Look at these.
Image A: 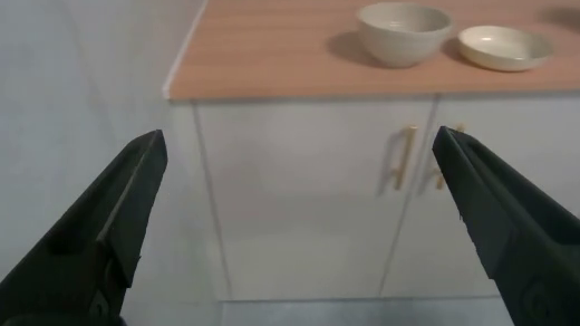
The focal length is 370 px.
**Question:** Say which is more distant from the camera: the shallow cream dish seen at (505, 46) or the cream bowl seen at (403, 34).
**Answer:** The shallow cream dish is the farther one.

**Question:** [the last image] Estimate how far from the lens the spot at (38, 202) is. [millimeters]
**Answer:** About 241 millimeters from the camera.

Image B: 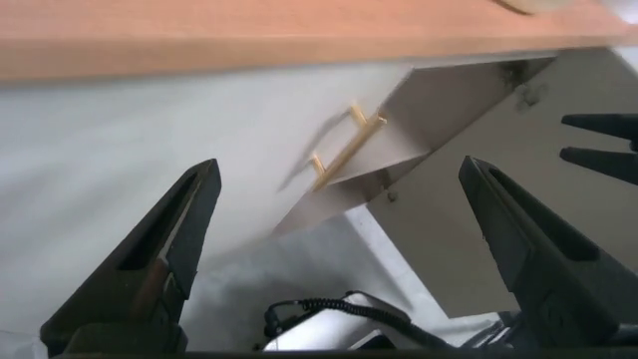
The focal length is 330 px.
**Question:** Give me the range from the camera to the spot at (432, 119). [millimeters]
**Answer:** I'd say 742 millimeters.

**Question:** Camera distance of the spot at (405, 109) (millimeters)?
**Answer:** It's roughly 777 millimeters from the lens.

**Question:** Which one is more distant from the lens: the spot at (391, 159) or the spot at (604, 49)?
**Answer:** It would be the spot at (391, 159).

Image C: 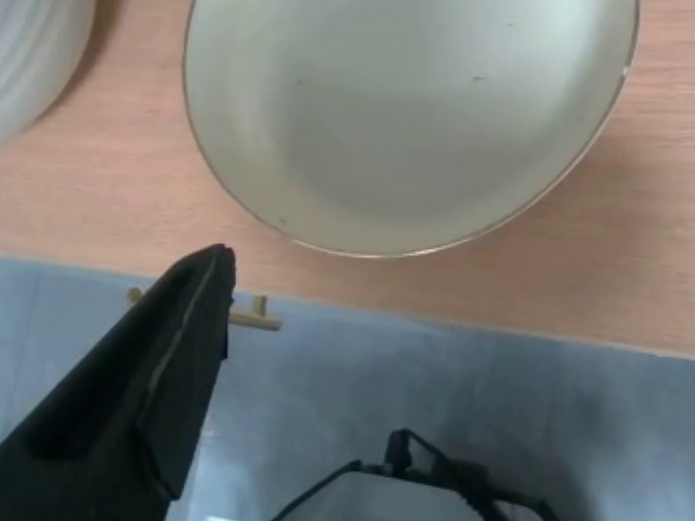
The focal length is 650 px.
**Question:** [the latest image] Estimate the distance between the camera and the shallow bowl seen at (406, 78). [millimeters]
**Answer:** Maybe 234 millimeters.

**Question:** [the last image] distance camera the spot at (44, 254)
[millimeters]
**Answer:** The depth is 274 millimeters.

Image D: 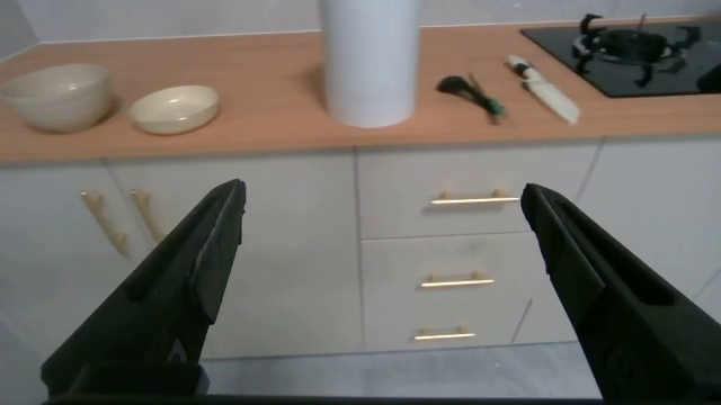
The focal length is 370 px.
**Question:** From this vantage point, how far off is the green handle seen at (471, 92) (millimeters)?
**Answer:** 593 millimeters, roughly.

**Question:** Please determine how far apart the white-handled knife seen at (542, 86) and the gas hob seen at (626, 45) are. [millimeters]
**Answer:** 263 millimeters or so.

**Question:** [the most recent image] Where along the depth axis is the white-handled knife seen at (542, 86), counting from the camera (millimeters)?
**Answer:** The white-handled knife seen at (542, 86) sits about 616 millimeters away.

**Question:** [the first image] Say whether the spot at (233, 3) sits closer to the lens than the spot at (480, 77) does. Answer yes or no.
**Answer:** no

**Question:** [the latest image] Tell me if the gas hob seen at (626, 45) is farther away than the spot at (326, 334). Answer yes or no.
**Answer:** no

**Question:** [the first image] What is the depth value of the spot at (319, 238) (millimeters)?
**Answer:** The depth is 796 millimeters.

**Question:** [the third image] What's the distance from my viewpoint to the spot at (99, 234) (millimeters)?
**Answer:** 267 millimeters.

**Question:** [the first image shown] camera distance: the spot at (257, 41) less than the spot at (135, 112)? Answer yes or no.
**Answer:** no

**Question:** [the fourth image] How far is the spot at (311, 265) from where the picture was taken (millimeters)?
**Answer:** Its depth is about 719 millimeters.

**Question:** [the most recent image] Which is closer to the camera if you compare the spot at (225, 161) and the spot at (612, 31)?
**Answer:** Pretty sure it's the spot at (225, 161).

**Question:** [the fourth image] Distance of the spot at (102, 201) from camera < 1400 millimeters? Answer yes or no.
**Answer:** yes

